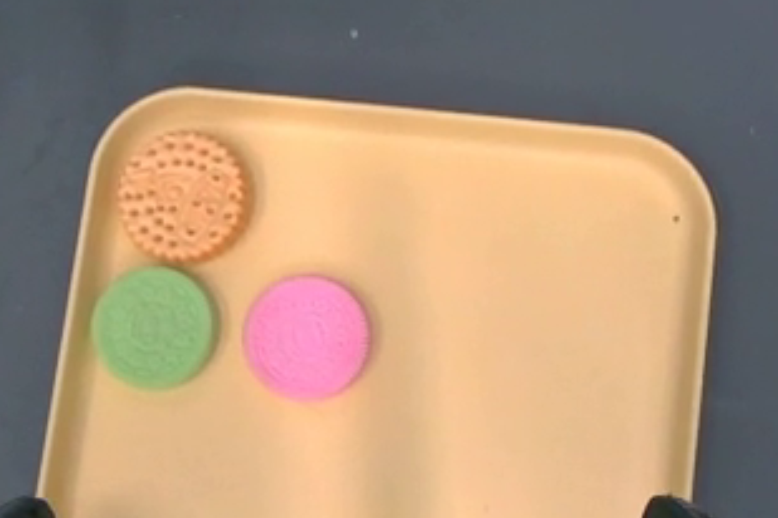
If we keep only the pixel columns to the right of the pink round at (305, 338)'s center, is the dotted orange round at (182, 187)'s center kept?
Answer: No
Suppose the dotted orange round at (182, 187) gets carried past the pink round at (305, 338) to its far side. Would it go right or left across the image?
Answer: Right
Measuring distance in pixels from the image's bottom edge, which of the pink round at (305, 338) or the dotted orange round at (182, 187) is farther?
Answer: The dotted orange round
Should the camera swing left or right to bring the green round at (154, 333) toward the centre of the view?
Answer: Left
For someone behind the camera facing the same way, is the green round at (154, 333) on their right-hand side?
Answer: No
